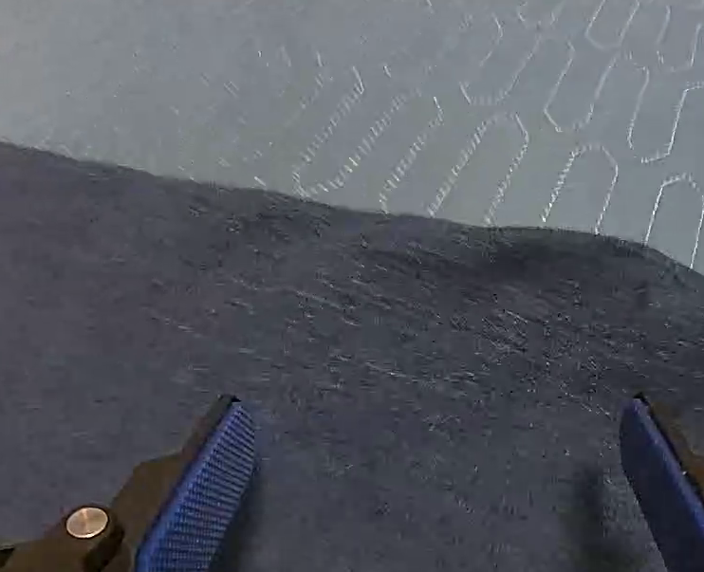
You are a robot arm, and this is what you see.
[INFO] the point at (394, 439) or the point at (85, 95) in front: point at (394, 439)
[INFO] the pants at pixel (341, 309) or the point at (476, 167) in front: pants at pixel (341, 309)
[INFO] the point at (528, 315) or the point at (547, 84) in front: point at (528, 315)
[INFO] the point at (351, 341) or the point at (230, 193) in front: point at (351, 341)
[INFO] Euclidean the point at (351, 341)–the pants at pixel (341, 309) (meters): 0.01
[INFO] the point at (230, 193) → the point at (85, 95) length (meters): 0.12
